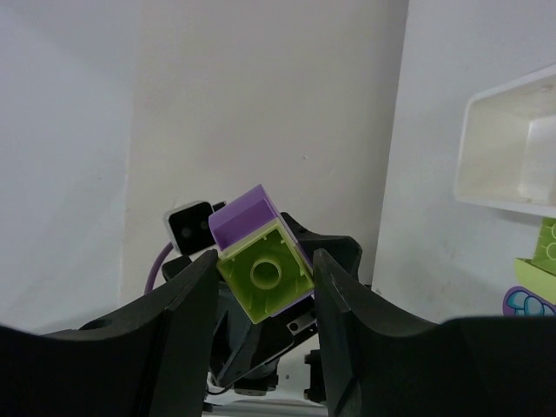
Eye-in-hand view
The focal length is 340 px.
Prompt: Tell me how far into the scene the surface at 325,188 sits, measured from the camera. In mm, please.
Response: About 766 millimeters from the camera.

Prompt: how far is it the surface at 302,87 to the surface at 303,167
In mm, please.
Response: 170 millimeters or so.

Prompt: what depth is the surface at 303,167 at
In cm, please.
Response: Approximately 75.7 centimeters.

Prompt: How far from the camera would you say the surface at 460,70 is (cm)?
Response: Estimated at 45.0 centimeters.

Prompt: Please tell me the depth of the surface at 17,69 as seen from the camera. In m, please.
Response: I'd say 0.718 meters.

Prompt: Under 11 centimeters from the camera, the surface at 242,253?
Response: nope

